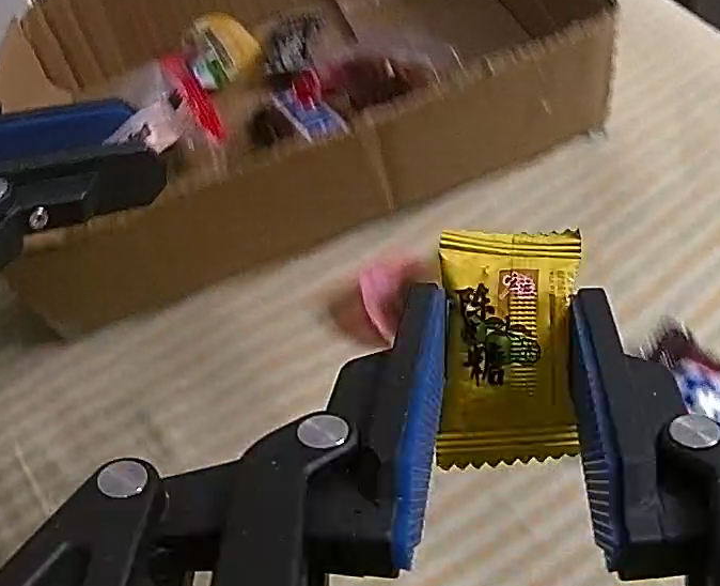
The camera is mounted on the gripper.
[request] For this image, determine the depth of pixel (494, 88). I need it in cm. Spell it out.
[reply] Twenty-one centimetres
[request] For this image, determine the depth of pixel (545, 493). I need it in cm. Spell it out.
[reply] Twenty centimetres
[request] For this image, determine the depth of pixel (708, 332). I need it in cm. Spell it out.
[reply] Twenty-one centimetres
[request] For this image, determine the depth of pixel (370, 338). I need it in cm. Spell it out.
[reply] Twenty-four centimetres
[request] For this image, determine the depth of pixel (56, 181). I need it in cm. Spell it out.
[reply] Sixteen centimetres
